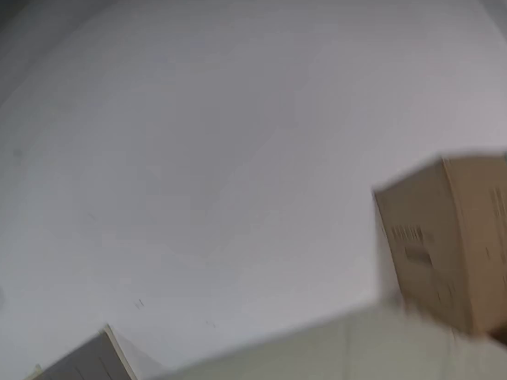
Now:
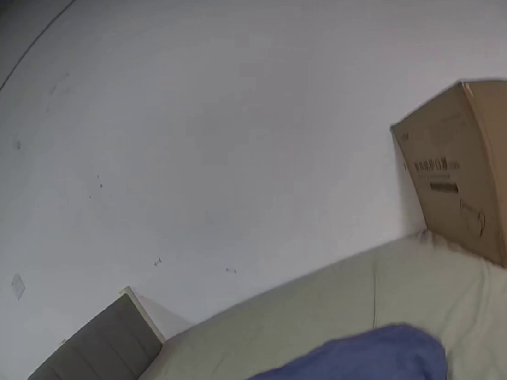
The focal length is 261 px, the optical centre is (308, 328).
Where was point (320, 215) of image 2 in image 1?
[299, 276]
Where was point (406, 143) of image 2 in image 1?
[386, 208]
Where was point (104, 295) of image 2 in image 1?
[82, 329]
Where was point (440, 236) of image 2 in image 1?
[412, 302]
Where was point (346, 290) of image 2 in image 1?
[318, 354]
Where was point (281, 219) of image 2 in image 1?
[261, 277]
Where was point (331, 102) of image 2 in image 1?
[319, 166]
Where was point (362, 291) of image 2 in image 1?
[333, 357]
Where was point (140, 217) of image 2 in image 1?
[125, 257]
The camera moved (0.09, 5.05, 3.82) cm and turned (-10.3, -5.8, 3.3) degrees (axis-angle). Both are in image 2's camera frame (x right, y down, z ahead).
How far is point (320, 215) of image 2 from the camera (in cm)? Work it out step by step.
Match in image 1: (299, 276)
Lens distortion: too large to triangulate
Depth: about 107.2 cm
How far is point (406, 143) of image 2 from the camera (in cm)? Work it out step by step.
Match in image 1: (386, 208)
Lens distortion: too large to triangulate
Depth: about 82.5 cm
